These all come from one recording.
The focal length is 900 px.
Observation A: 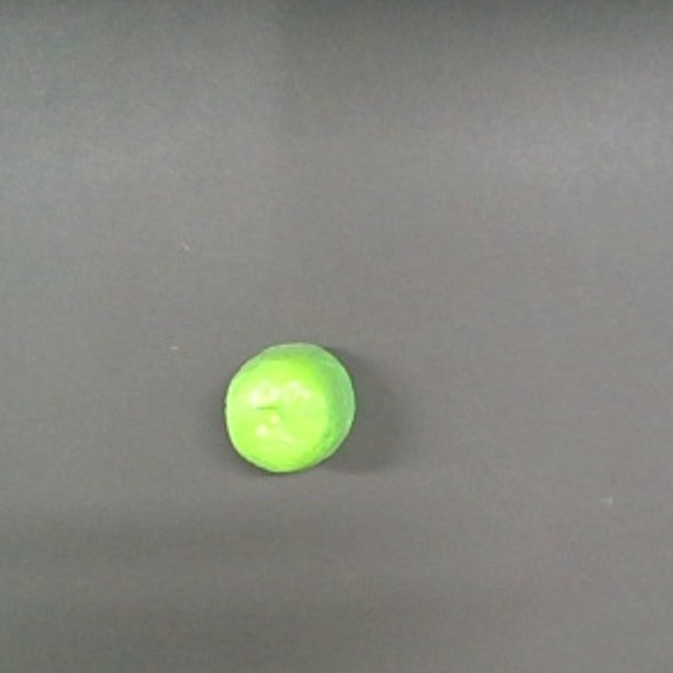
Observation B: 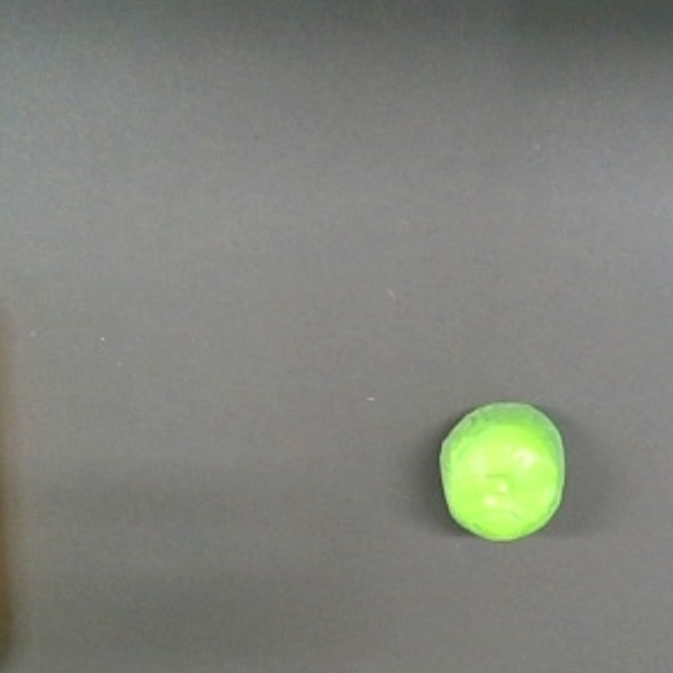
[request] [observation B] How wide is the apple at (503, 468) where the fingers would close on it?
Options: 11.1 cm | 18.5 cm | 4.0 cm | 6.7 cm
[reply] 6.7 cm
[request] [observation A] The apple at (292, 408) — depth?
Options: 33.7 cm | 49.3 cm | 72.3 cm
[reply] 49.3 cm
